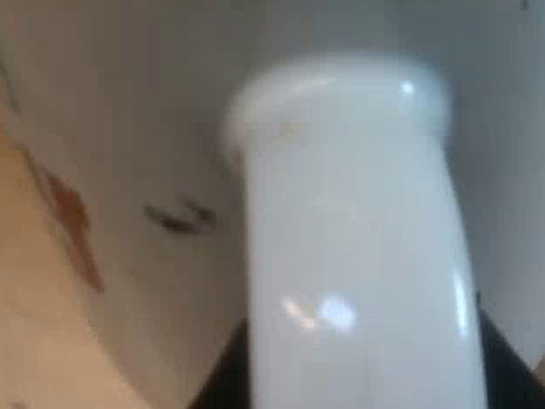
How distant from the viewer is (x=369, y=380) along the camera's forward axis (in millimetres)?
77

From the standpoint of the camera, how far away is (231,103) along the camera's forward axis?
0.335ft

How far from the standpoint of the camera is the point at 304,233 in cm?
8.7

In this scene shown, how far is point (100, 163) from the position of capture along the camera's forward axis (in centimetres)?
11.9

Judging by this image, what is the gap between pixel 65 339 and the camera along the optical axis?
280 millimetres

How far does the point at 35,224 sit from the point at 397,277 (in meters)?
0.232

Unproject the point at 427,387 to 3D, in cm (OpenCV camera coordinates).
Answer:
(1.1, 1.3, 7.7)

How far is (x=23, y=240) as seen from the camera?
0.299 m

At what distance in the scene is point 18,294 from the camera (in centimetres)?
28.8

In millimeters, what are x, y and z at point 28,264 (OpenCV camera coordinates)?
(-65, 16, 294)

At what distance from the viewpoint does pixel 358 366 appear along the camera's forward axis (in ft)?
0.255

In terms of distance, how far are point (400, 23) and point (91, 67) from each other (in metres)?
0.031

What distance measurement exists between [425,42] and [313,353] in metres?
0.035

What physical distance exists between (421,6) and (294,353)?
35mm

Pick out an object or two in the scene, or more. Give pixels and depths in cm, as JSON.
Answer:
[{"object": "mug", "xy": [294, 11], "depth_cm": 9.4}]
